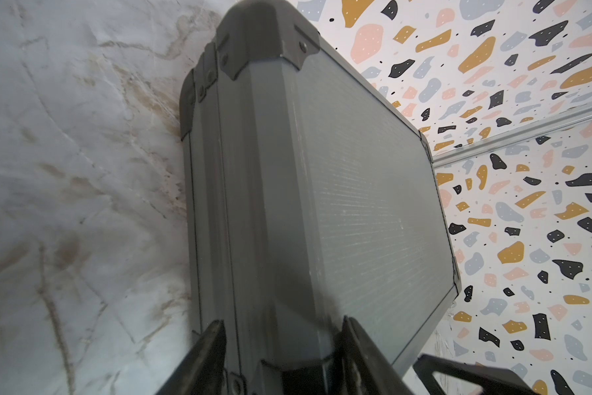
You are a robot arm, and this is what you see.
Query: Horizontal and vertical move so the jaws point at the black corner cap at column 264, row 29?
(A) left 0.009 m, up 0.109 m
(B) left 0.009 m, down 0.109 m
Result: A
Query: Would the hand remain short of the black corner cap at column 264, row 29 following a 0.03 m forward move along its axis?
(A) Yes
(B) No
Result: A
